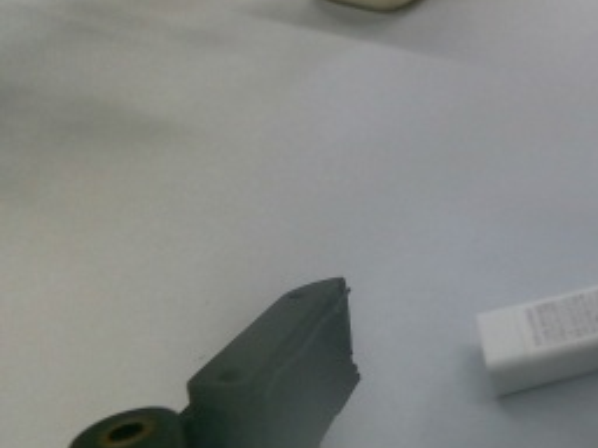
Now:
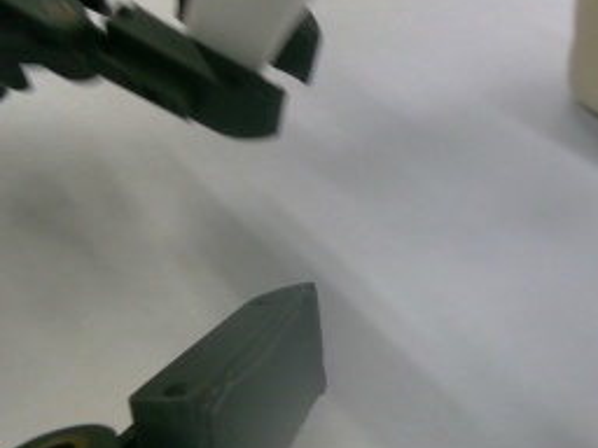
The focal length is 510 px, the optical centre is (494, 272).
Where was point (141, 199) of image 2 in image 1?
out of view
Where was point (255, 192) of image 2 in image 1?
[53, 115]
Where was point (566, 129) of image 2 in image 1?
[309, 16]
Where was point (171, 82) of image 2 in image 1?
moved
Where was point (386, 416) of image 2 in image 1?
[172, 214]
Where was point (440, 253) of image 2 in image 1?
[208, 115]
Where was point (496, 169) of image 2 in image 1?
[252, 54]
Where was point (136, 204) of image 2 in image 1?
out of view
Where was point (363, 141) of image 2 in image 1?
[141, 62]
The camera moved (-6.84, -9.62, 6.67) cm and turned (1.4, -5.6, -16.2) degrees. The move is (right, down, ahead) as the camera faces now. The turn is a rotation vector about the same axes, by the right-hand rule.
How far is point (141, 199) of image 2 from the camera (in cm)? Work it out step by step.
Same point in image 1: out of view, so can't triangulate
Depth by eye ≈ 21.0 cm
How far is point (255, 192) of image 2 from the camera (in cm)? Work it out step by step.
Same point in image 1: (53, 115)
Lens distortion: small
Without the rotation = (53, 115) rotated by (-1.4, 5.6, 16.2) degrees = (190, 38)
Parallax in y = 38 - 192 = -154 px
Pixels from centre = 38 - 272 = -234 px
Depth = (focal length * move down - pixels from centre * move ahead) / parallax = (510 * (-9.62) - (-234) * 6.67) / (-154) = (-4906.2 - (-1560.78)) / (-154) = -3345.42 / (-154) = 21.7 cm
